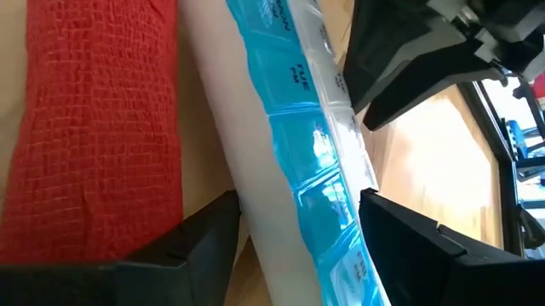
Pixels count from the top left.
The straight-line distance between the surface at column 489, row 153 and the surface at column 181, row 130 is 53.7 centimetres.
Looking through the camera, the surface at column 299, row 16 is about 12.5 centimetres away.
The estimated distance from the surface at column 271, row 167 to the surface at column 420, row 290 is 6.0 centimetres.
